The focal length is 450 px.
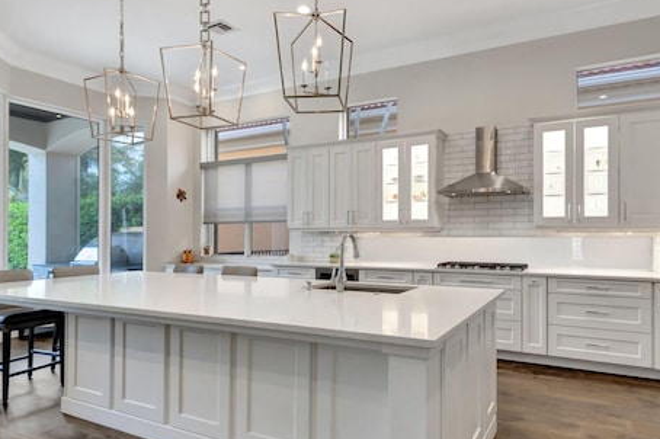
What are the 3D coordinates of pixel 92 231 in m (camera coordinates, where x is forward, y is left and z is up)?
(6.34, 3.19, -0.16)

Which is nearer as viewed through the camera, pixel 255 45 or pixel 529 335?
pixel 529 335

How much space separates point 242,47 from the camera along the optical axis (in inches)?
207

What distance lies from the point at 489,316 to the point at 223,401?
1.53m

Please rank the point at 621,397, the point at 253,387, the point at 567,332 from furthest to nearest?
the point at 567,332, the point at 621,397, the point at 253,387

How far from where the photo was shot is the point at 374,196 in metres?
5.16

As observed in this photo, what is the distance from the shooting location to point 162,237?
21.4ft

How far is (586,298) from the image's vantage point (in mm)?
3804

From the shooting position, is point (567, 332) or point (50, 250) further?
point (50, 250)

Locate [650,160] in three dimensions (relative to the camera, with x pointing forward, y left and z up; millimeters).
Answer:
(3714, -2756, 507)

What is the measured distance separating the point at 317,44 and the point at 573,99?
10.5ft

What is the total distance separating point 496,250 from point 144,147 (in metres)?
4.96

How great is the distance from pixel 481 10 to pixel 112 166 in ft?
16.7

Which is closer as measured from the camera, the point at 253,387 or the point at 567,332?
the point at 253,387

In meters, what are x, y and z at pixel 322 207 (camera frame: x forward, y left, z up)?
(5.55, 0.08, 0.15)

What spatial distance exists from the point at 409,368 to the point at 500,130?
3.71 m

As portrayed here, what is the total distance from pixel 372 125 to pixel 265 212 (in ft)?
6.51

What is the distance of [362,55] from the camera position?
551cm

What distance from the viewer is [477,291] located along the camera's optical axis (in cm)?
265

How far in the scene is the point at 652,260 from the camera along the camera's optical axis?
400 cm

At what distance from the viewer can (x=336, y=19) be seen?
178 inches

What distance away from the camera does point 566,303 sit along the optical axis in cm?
389

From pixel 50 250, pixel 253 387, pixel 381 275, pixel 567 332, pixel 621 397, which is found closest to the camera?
pixel 253 387
